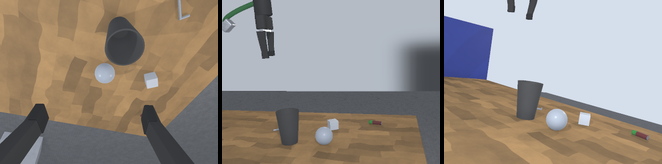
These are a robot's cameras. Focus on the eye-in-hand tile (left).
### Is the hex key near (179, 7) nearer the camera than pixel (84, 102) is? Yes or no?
yes

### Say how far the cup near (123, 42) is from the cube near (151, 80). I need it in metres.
0.145 metres

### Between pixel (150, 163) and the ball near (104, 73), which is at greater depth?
pixel (150, 163)

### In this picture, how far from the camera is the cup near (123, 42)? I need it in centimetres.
37.3 centimetres

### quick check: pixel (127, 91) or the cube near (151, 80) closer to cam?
the cube near (151, 80)

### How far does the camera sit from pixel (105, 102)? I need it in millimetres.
544 millimetres

